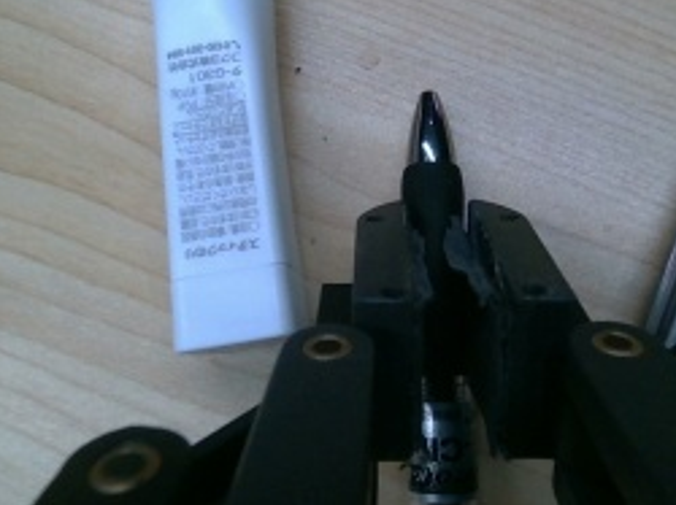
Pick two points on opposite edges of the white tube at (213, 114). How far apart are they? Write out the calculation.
Physical size ~ 2.0 cm
Opposite edges: (161, 119), (280, 109)
Apparent size = sqrt((280 - 161)**2 + (119 - 109)**2) = 119 px
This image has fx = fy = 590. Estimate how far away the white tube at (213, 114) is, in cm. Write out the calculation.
Distance = focal length * physical size / apparent size = 590 * 2.0 / 119 = 9.9 cm
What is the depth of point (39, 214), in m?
0.12
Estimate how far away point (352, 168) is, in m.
0.12
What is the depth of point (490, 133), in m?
0.12
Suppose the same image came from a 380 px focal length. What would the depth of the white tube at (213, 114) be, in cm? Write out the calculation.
Distance = focal length * physical size / apparent size = 380 * 2.0 / 119 = 6.4 cm
